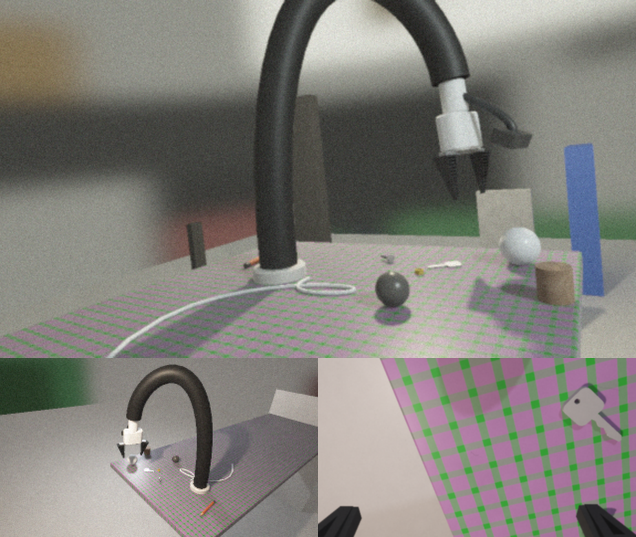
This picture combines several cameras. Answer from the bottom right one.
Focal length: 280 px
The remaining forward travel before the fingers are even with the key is 9.8 cm.
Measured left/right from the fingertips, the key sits 8.3 cm to the right.
